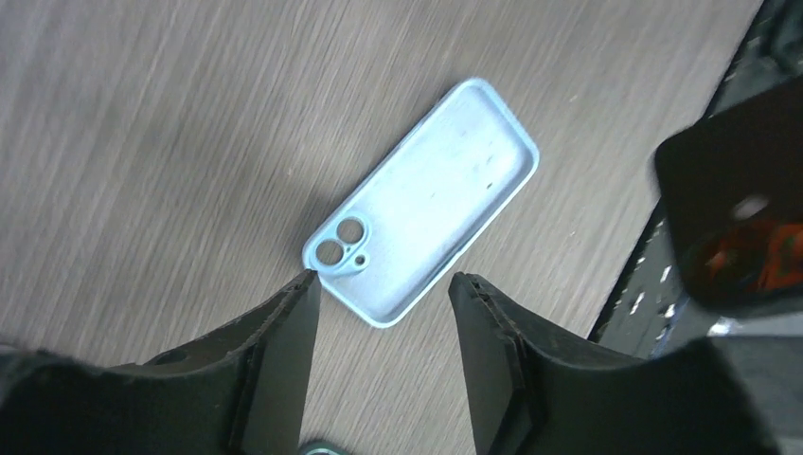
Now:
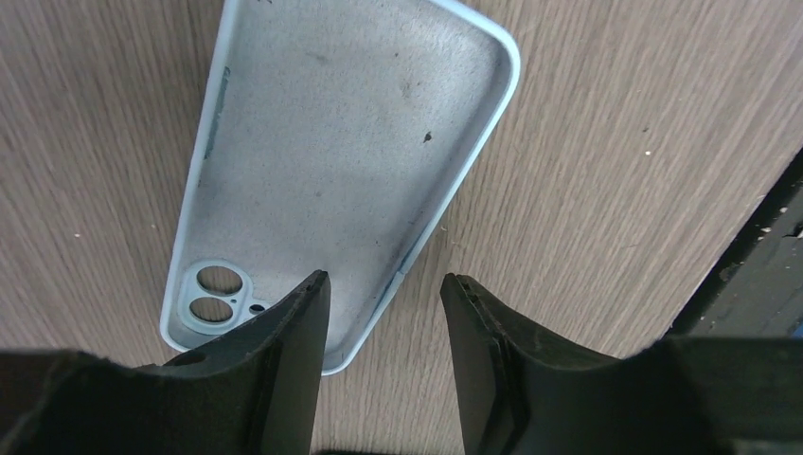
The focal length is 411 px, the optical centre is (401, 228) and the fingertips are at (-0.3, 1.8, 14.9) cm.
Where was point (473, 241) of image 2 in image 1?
[488, 257]
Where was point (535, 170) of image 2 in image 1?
[526, 223]
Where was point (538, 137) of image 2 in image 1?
[530, 206]
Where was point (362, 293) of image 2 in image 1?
[424, 269]
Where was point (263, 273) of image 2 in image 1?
[377, 235]
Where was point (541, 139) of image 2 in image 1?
[531, 208]
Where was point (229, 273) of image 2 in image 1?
[357, 228]
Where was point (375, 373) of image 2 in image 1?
[397, 350]
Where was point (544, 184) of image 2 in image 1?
[528, 233]
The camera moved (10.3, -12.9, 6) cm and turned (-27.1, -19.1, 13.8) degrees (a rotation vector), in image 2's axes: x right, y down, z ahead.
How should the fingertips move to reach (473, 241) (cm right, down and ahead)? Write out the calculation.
Match in image 1: (488, 257)
Lens distortion: small
Corrected for the turn = (488, 257) rotated by (27.1, 19.1, -13.8) degrees = (647, -8)
Shift in y = -8 − 241 = -249 px
Pixels from centre = -8 − 228 = -236 px
Depth = (focal length × move down − pixels from centre × move ahead) / shift = (411 × (-12.9) − (-236) × 6) / (-249) = (-5301.9 − (-1416)) / (-249) = -3885.9 / (-249) = 15.6 cm
Right of the camera = (x − centre x) × depth / focal length = (473 − 401) × 15.6 / 411 = 2.7 cm
Down from the camera = (y − centre y) × depth / focal length = (241 − 228) × 15.6 / 411 = 0.5 cm
Offset = (right, down, depth) − fingertips = (2.7, 0.5, 15.6) − (-0.3, 1.8, 14.9) = (3.0, -1.3, 0.7) cm
Between the fingers? maybe
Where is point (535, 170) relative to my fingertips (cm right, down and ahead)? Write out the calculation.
Match in image 1: (526, 223)
Lens distortion: small
Corrected for the turn = (526, 223) rotated by (27.1, 19.1, -13.8) degrees = (704, -78)
Shift in y = -78 − 170 = -248 px
Pixels from centre = -78 − 228 = -306 px
Depth = (focal length × move down − pixels from centre × move ahead) / shift = (411 × (-12.9) − (-306) × 6) / (-248) = (-5301.9 − (-1836)) / (-248) = -3465.9 / (-248) = 14.0 cm
Right of the camera = (x − centre x) × depth / focal length = (535 − 401) × 14.0 / 411 = 4.6 cm
Down from the camera = (y − centre y) × depth / focal length = (170 − 228) × 14.0 / 411 = -2.0 cm
Offset = (right, down, depth) − fingertips = (4.6, -2.0, 14.0) − (-0.3, 1.8, 14.9) = (4.9, -3.8, -0.9) cm
Between the fingers? no
